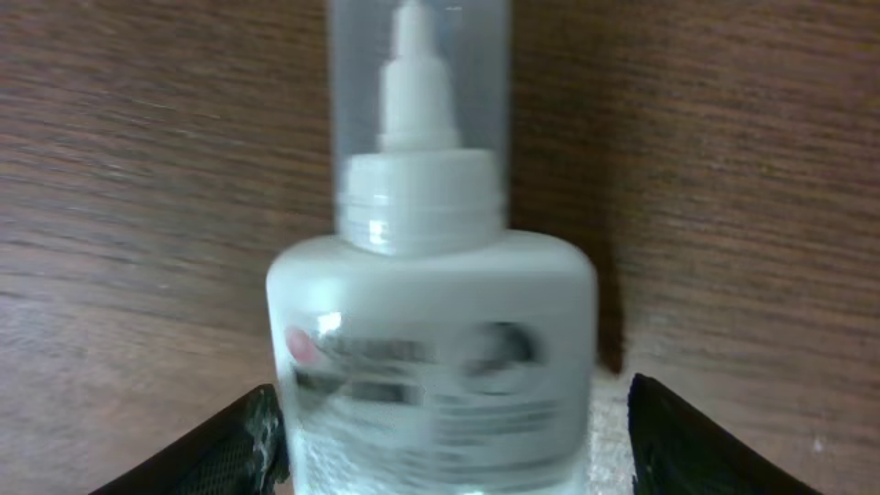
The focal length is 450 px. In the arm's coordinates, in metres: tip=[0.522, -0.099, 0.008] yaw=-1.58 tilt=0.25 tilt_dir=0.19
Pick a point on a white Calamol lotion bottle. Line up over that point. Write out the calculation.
White Calamol lotion bottle: pixel (432, 304)
Going straight down, the gripper lands at: (435, 409)
Offset right in the image ≈ 0.001 m
Offset up in the image ≈ 0.029 m
Image right, in the arm's axes = (cos(yaw), sin(yaw)) = (cos(-1.58), sin(-1.58)) = (-0.009, -1.000)
Image up, in the arm's axes = (-sin(yaw), cos(yaw)) = (1.000, -0.009)
Move = offset right · image right + offset up · image up = 0.001 · (-0.009, -1.000) + 0.029 · (1.000, -0.009) = (0.029, -0.001) m
Target = tip + move = (0.522, -0.099) + (0.029, -0.001) = (0.551, -0.100) m
Length of the move = √(0.029² + (-0.001)²) = 0.029 m
Lined up to begin with (within 0.02 m)? 0.029 ≥ 0.02, so no
